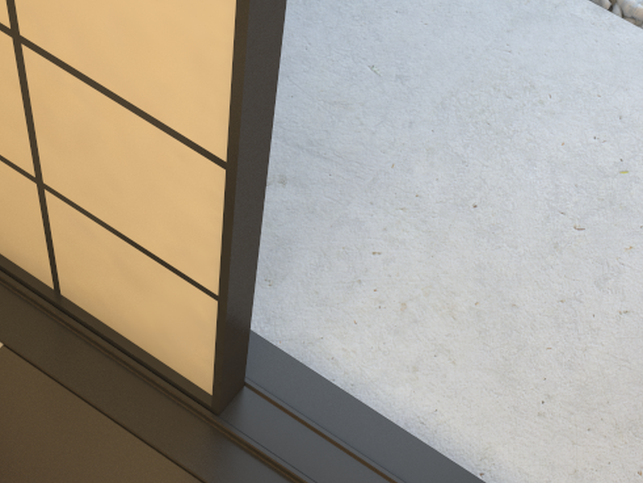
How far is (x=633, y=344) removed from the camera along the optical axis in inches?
78.6

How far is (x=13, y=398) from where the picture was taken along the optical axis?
166 cm

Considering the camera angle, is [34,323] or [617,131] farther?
[617,131]

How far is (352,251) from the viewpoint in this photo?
80.5 inches

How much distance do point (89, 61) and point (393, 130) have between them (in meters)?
1.02

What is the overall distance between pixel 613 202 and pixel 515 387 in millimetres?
456

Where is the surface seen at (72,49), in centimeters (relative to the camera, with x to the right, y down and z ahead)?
(-27, -20, 127)

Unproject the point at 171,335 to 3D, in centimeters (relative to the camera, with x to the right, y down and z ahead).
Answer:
(-21, 13, 161)

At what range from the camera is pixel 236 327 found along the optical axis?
151cm

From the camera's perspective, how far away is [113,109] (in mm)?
1305

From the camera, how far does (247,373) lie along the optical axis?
1.72 m

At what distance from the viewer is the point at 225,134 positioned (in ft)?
3.98

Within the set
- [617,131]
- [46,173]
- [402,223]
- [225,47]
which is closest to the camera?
[225,47]

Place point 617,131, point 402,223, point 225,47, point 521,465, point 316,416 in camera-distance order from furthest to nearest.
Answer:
point 617,131
point 402,223
point 521,465
point 316,416
point 225,47

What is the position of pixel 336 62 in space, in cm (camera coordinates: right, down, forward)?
(3, -34, 230)

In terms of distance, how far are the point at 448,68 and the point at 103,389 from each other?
1016 millimetres

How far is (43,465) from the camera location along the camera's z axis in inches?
63.3

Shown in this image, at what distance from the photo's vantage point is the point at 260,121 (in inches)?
47.1

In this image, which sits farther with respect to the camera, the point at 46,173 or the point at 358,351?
the point at 358,351

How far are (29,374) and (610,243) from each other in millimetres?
1062

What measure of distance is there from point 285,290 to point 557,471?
54cm

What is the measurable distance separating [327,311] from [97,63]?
806 mm

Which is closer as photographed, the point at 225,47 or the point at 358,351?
the point at 225,47
